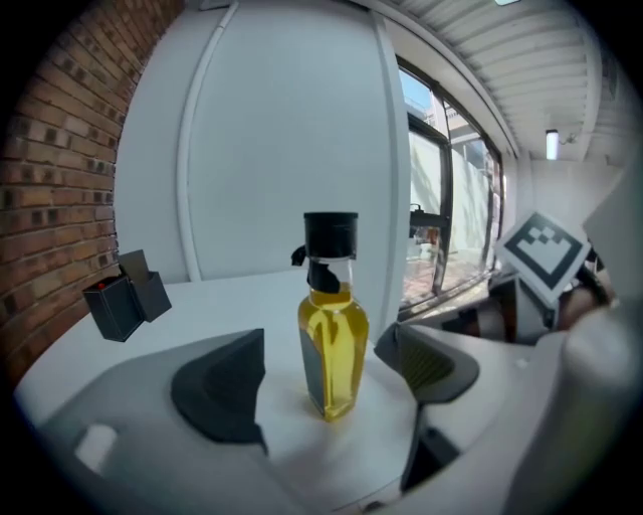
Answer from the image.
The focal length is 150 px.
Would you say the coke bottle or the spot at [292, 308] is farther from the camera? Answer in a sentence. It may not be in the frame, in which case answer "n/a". n/a
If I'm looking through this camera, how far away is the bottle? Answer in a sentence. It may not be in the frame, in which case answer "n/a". The distance between the camera and the bottle comes out to 3.4 in.
